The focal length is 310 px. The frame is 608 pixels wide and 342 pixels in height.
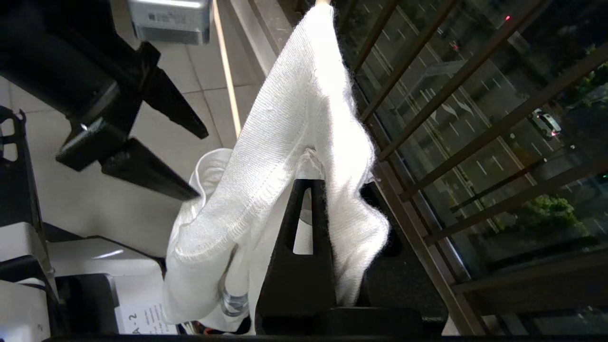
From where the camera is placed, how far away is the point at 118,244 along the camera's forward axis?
670 millimetres

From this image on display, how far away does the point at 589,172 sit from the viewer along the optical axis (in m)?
0.486

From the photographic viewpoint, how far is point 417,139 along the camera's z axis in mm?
786

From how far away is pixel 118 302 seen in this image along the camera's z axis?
60.7 centimetres

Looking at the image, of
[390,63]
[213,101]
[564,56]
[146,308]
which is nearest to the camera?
[564,56]

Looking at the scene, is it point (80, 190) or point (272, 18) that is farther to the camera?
point (272, 18)

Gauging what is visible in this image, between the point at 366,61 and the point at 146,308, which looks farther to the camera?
the point at 366,61

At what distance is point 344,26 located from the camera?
90.9 centimetres

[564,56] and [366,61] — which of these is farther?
[366,61]

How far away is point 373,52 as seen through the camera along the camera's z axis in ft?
2.744

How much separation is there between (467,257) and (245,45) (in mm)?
1231

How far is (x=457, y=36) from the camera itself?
0.615 m

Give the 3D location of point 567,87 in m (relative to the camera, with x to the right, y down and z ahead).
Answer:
(0.414, -0.134, 0.480)

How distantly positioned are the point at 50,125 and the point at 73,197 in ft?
0.953

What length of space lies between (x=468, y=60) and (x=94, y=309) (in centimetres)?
87.9

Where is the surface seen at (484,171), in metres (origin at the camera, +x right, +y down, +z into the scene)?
(0.379, -0.003, 0.648)

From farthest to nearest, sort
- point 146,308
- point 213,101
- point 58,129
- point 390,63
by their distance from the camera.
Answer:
point 213,101 > point 58,129 > point 390,63 > point 146,308

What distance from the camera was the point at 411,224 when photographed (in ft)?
2.710

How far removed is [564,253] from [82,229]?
1.170m

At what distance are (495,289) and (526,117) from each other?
1.280 feet

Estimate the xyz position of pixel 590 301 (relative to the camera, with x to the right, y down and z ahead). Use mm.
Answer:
(492, 224, 526)

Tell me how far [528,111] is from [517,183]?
0.459 feet

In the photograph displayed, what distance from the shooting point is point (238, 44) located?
57.48 inches
